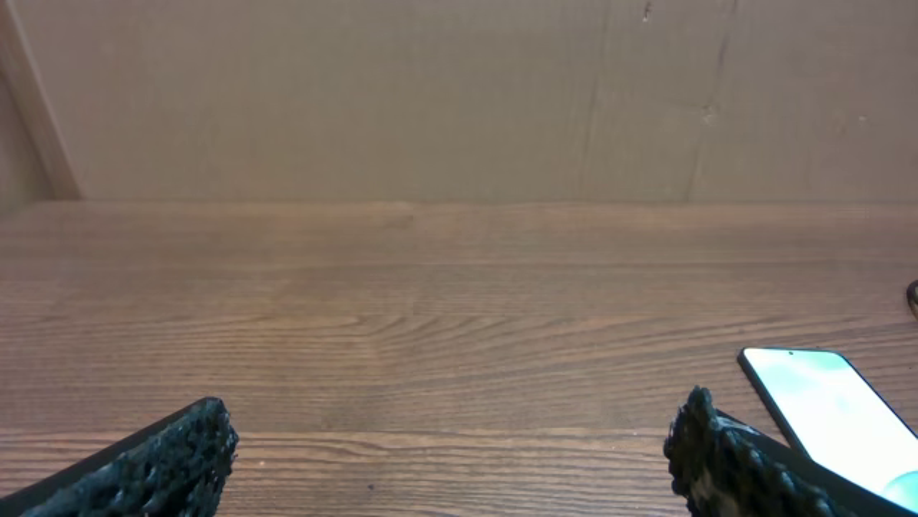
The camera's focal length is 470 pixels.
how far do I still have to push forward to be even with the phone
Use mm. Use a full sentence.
The gripper's remaining advance to be level with the phone is 149 millimeters.
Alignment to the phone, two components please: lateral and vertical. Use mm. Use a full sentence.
Getting the TCP in line with the phone takes 244 millimeters to the right and 153 millimeters down.
